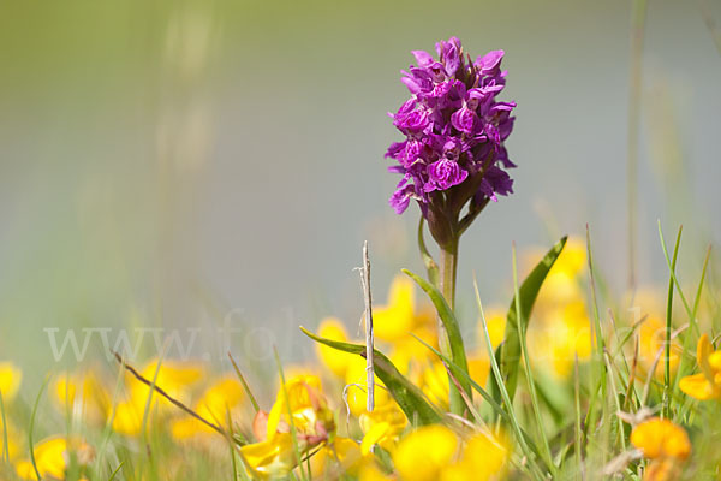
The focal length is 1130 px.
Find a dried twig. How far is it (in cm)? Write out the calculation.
Location: (368, 328)
Edges: (365, 241), (371, 411)
Span in pixels = √((371 - 365)² + (411 - 241)²) = 170 px
Physical span ≈ 4.9 cm
Depth = focal length × physical span / span in pixels = 1130 × 4.9 / 170 = 32.6 cm
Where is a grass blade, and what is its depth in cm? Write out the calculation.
Location: (526, 364)
Edges: (514, 244), (553, 475)
Span in pixels = √((553 - 514)² + (475 - 244)²) = 234 px
Physical span ≈ 7.2 cm
Depth = focal length × physical span / span in pixels = 1130 × 7.2 / 234 = 34.8 cm
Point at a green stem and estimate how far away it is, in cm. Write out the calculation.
Location: (451, 300)
Edges: (447, 244), (453, 413)
Span in pixels = √((453 - 447)² + (413 - 244)²) = 169 px
Physical span ≈ 5.3 cm
Depth = focal length × physical span / span in pixels = 1130 × 5.3 / 169 = 35.4 cm
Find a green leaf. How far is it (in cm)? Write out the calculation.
Location: (524, 316)
Edges: (508, 395), (565, 236)
Span in pixels = √((565 - 508)² + (395 - 236)²) = 169 px
Physical span ≈ 5.3 cm
Depth = focal length × physical span / span in pixels = 1130 × 5.3 / 169 = 35.4 cm
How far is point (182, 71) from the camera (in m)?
0.415
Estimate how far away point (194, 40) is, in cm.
41.5
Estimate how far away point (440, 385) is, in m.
0.384
